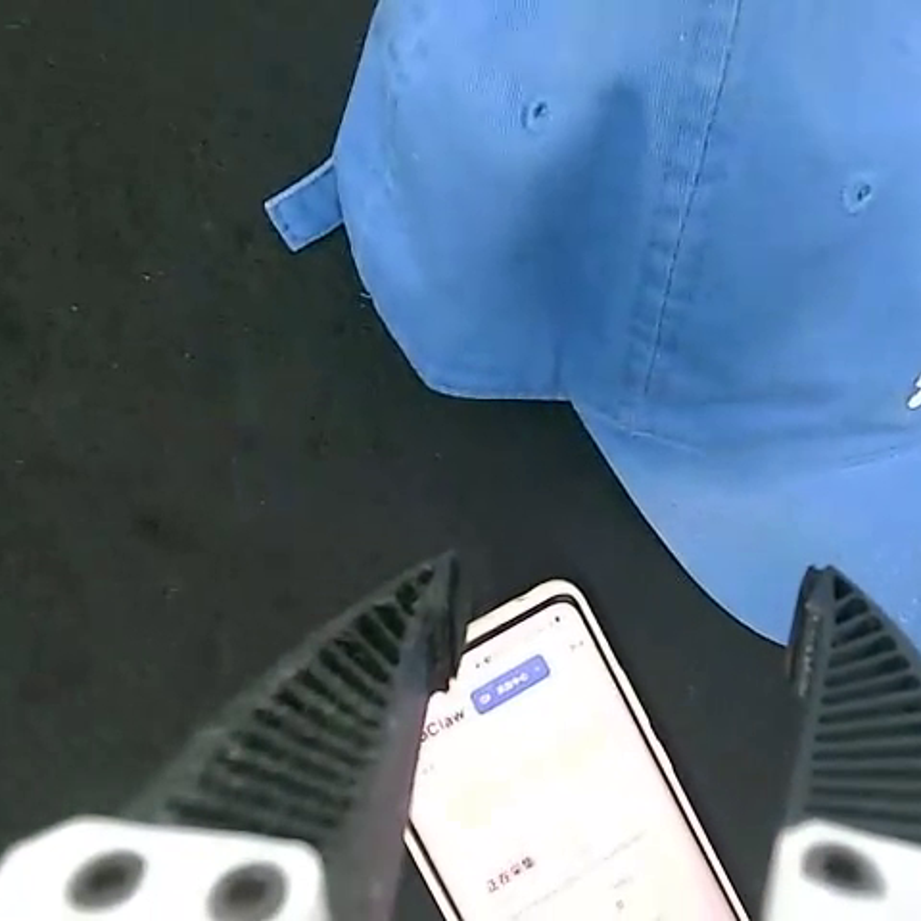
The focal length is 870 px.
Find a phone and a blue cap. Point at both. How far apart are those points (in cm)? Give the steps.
Phone: pixel (572, 787), depth: about 24.0 cm
Blue cap: pixel (707, 252), depth: about 17.6 cm
Offset in the image plane: about 13.5 cm
Depth offset = 24.0 - 17.6 = 6.4 cm
Total distance = sqrt(offset in the image plane^2 + depth offset^2) = sqrt(13.5^2 + 6.4^2) = 14.9 cm
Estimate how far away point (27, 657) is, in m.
0.227
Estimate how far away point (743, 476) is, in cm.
23.2
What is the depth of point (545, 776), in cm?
23.9
